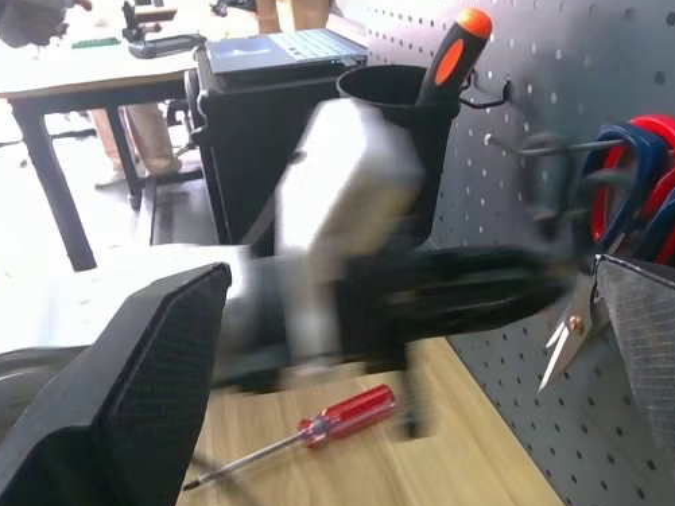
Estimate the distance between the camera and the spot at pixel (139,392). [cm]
7.0
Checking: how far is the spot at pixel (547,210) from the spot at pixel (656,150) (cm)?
11.9
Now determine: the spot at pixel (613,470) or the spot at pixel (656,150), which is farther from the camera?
spot at pixel (613,470)
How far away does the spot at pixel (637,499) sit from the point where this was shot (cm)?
29.6
